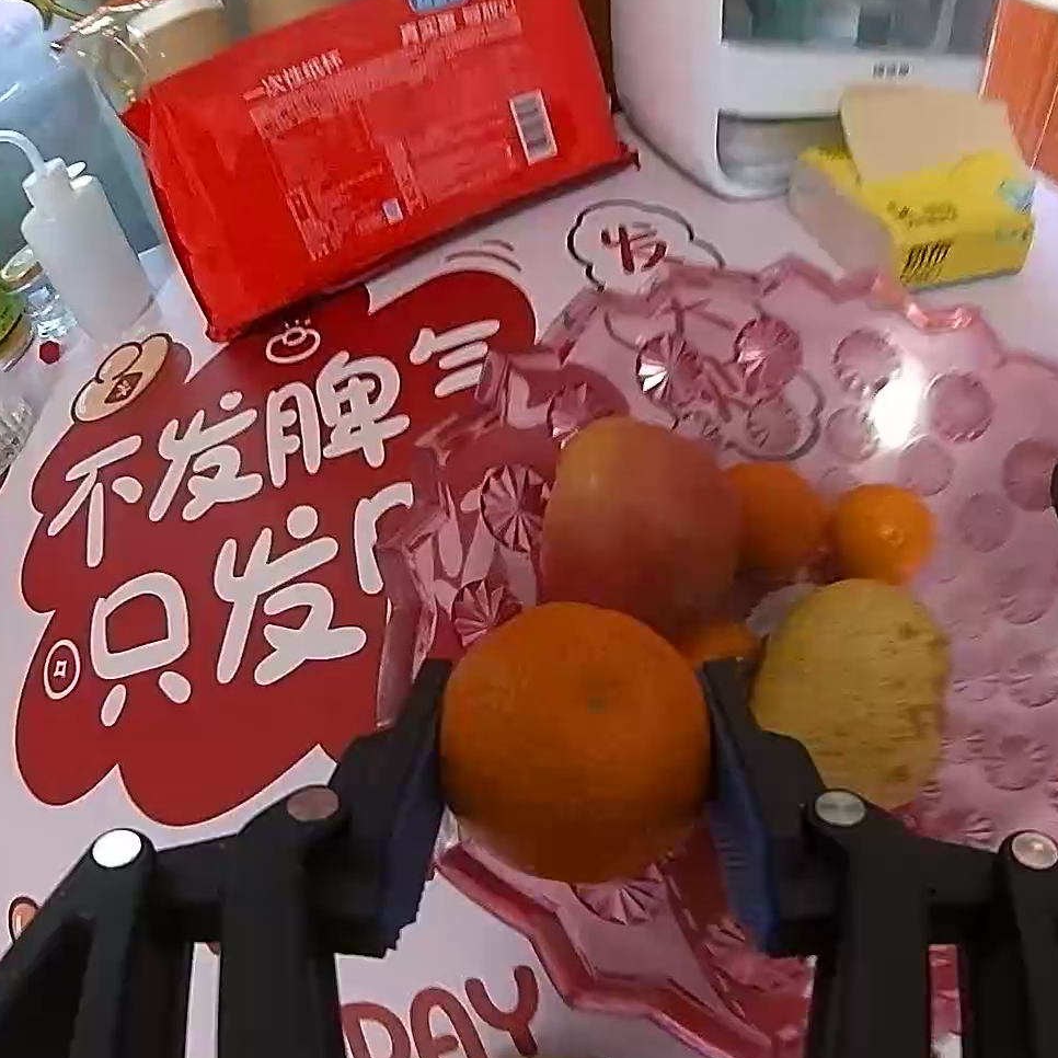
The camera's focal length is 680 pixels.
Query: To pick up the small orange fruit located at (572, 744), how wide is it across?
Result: 0.041 m
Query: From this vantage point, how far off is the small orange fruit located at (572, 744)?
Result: 0.090 m
